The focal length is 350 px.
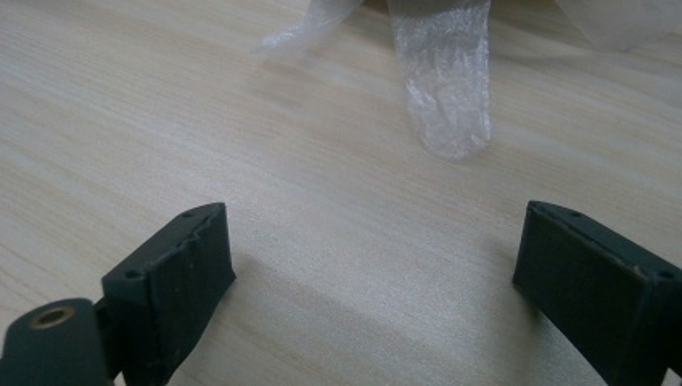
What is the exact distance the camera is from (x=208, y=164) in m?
0.124

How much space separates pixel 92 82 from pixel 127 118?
0.090 feet

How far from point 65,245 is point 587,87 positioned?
0.199 metres

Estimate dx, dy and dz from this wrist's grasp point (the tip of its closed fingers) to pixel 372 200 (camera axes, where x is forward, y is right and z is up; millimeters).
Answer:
(6, 2, 4)

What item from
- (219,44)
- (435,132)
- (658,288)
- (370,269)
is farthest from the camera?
(219,44)

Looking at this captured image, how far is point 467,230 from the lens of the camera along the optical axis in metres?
0.113

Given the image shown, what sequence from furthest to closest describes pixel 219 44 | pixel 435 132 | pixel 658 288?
pixel 219 44 > pixel 435 132 > pixel 658 288

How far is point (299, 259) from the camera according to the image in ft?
0.355

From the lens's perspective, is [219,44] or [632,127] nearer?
[632,127]

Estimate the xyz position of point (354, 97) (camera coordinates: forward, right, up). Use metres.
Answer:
(0.140, 0.006, 0.038)

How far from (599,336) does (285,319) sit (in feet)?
0.242

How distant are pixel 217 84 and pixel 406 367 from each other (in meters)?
0.124

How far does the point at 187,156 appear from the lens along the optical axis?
126 millimetres

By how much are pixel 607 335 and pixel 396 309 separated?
50 millimetres

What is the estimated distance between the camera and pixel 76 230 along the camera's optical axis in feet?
0.369

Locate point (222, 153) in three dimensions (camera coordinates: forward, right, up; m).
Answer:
(0.127, -0.043, 0.014)

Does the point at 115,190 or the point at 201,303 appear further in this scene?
the point at 115,190

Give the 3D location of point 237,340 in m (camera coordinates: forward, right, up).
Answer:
(0.097, -0.029, -0.041)

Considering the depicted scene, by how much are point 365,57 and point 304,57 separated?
2.6 cm

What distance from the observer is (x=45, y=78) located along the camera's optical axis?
5.69 inches

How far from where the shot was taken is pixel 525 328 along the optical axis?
9.8cm

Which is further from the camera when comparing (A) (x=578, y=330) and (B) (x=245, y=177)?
(B) (x=245, y=177)

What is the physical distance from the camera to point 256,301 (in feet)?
0.335

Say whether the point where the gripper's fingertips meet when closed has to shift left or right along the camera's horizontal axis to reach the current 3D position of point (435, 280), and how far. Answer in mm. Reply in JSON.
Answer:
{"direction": "right", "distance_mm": 20}

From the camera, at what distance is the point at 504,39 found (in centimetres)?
15.5

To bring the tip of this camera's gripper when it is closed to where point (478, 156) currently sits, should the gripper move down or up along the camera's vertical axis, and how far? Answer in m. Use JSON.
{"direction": "up", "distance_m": 0.020}

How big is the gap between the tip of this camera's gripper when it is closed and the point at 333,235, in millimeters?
13
